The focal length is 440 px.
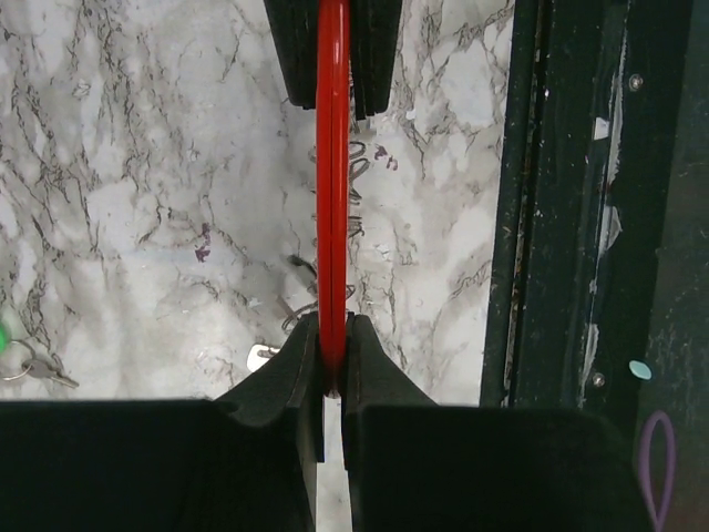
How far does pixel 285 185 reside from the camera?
0.28 metres

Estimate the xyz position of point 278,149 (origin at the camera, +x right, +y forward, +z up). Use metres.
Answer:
(-0.051, 0.280, 0.079)

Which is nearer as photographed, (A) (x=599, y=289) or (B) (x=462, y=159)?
(B) (x=462, y=159)

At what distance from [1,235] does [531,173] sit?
353 millimetres

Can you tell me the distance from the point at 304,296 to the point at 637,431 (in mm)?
326

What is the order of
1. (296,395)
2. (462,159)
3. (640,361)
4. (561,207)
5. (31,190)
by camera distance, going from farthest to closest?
(640,361) > (561,207) > (462,159) > (31,190) > (296,395)

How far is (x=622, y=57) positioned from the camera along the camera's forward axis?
1.071ft

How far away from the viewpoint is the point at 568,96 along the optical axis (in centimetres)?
32.6

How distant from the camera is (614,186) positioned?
13.51 inches

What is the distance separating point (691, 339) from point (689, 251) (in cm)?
8.2

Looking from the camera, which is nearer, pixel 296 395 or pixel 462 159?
pixel 296 395

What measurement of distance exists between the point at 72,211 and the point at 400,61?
0.747ft

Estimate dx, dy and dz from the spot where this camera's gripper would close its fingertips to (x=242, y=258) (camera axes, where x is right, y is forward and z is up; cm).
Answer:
(-7.0, 13.6, 2.7)

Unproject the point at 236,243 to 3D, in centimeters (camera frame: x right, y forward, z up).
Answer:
(-7.9, 28.3, 1.8)

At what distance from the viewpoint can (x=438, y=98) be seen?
0.30 m

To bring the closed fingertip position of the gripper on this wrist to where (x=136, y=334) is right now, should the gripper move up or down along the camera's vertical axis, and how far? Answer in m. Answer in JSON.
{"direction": "down", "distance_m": 0.021}

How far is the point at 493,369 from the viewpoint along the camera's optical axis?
0.35 meters

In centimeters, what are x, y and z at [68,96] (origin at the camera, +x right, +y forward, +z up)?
(-16.8, 24.8, 10.1)

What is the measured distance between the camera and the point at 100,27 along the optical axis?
247 mm

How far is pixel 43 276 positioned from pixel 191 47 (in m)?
0.16

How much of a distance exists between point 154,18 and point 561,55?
0.28 metres

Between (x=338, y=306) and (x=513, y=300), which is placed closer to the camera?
(x=338, y=306)

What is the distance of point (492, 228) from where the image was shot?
12.83 inches

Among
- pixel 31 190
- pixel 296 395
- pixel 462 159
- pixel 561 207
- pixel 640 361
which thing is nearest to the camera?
pixel 296 395

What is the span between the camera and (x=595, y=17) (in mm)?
320

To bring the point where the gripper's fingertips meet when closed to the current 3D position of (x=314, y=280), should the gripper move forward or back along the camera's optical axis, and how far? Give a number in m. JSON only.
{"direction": "forward", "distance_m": 0.150}

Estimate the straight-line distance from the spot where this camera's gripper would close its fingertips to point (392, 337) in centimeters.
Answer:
17.6
